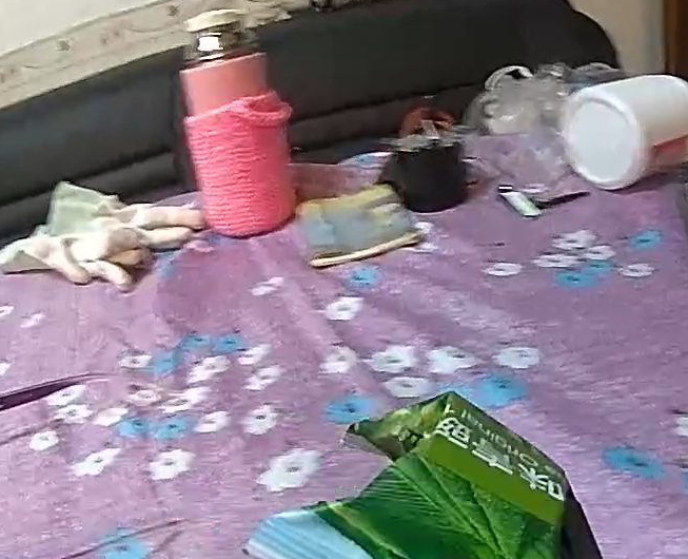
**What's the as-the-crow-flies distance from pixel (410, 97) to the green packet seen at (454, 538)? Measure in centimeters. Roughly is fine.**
144 cm

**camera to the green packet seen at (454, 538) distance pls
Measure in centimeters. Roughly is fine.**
It's about 9 cm away.

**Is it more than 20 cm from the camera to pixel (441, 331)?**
Yes

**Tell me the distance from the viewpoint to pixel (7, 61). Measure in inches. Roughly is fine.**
It's roughly 58 in from the lens.

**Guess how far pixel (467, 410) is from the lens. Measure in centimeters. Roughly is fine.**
Estimated at 11 cm.

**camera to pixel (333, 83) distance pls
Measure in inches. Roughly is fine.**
Close to 56 in.

